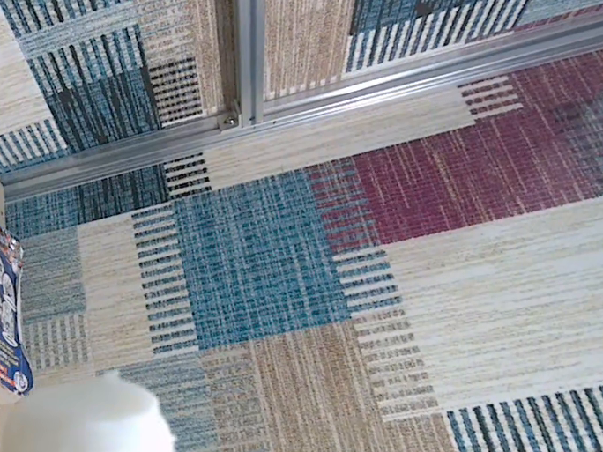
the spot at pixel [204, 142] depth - 0.895 m
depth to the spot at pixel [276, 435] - 0.736 m
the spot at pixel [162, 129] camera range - 0.880 m
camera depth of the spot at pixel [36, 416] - 0.071 m
